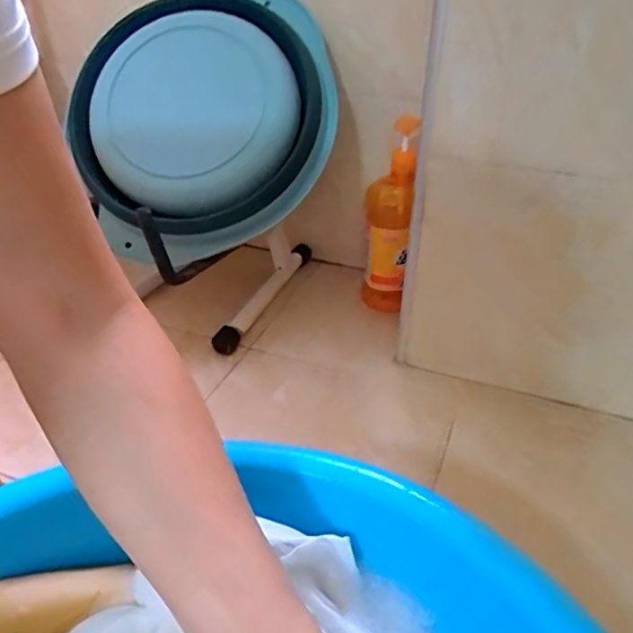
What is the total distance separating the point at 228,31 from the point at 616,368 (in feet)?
2.154

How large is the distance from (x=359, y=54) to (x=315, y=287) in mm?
359

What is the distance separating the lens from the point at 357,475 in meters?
0.376

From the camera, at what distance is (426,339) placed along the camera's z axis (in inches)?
28.31

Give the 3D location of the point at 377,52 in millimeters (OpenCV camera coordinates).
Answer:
(83, -352, 749)

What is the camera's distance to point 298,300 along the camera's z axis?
3.021ft

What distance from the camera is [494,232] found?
0.634 m

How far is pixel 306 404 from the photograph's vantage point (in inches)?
26.85

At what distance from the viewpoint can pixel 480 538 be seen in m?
0.330

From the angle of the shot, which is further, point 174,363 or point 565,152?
point 565,152

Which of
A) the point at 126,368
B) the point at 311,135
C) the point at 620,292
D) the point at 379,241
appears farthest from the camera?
the point at 379,241

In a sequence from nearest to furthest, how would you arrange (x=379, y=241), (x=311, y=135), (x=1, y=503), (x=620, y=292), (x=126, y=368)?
(x=126, y=368) → (x=1, y=503) → (x=620, y=292) → (x=311, y=135) → (x=379, y=241)

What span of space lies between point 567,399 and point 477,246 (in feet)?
0.733

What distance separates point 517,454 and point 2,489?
1.661ft

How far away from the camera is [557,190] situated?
55.5 cm

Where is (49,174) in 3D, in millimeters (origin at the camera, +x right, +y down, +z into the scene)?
(-115, -61, 244)

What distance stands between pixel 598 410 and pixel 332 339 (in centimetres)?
36.7

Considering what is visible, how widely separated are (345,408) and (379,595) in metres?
0.307

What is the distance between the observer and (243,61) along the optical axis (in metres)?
0.743

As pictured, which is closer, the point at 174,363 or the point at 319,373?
the point at 174,363

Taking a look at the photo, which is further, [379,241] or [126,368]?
[379,241]

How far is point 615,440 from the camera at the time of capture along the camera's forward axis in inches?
24.54

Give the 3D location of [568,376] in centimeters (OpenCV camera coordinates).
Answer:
(31.3, 7.5, 66.6)
